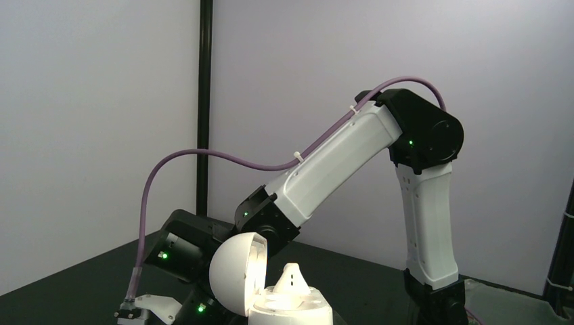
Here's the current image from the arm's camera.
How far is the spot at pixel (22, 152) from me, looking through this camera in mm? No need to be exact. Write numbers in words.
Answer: five hundred eighty-one millimetres
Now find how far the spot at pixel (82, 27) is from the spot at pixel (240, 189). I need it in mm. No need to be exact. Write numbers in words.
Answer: six hundred seventeen millimetres
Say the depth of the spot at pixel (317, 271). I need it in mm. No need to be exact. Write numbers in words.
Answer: seven hundred forty millimetres
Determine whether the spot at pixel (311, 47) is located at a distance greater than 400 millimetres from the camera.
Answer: yes
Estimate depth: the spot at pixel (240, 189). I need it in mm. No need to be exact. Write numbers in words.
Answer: one thousand twenty-five millimetres
